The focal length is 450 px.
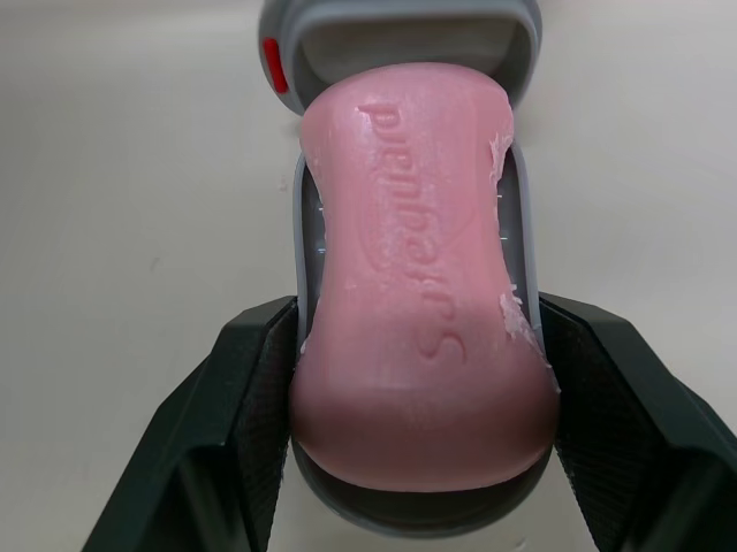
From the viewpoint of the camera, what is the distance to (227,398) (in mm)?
62

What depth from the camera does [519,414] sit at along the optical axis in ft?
0.233

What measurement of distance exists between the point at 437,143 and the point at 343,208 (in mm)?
21

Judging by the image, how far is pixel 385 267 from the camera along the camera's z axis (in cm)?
7.6

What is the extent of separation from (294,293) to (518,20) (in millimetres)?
75

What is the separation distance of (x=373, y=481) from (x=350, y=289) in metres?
0.031

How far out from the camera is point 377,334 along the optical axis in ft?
0.237

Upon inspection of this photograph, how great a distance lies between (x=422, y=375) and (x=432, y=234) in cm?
2.4

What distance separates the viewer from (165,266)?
0.113 meters

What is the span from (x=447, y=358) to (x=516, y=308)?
16mm

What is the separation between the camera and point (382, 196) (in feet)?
0.266

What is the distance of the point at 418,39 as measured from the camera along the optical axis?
9.7 centimetres

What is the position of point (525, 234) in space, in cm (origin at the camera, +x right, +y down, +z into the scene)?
(3.3, -0.9, 9.6)

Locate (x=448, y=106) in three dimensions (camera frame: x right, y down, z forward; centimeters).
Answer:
(1.5, -3.3, 8.7)

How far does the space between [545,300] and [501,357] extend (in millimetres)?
22

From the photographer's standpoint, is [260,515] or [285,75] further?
[285,75]

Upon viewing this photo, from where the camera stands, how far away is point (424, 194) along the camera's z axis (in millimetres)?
81

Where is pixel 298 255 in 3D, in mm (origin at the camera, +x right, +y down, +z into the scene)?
(-15, -5, 96)

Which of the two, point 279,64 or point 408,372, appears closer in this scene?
point 408,372

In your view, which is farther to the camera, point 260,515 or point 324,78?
point 324,78

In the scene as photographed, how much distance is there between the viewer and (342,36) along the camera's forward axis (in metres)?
0.095
